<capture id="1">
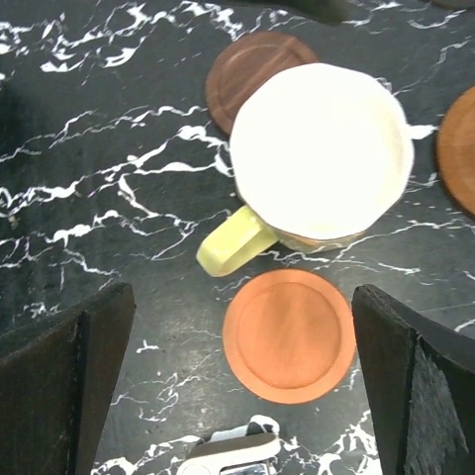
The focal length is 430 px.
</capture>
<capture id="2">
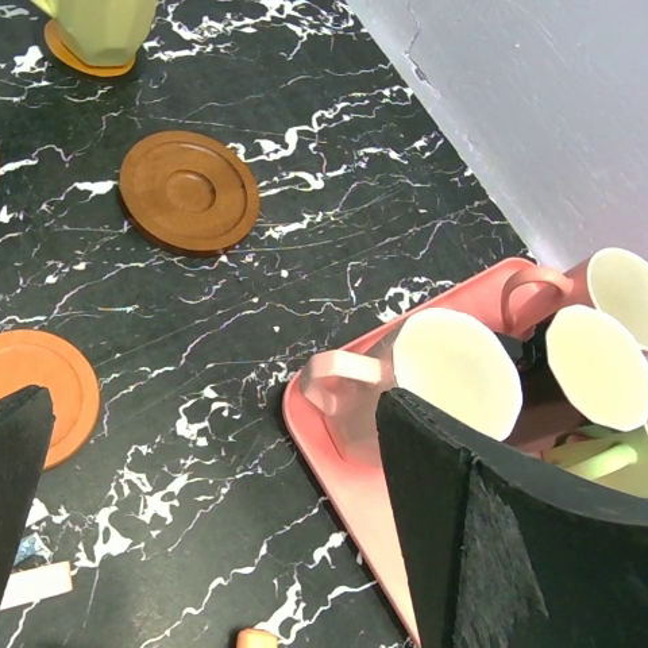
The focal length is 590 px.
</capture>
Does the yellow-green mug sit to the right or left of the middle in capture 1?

Right

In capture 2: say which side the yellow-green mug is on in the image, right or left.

Left

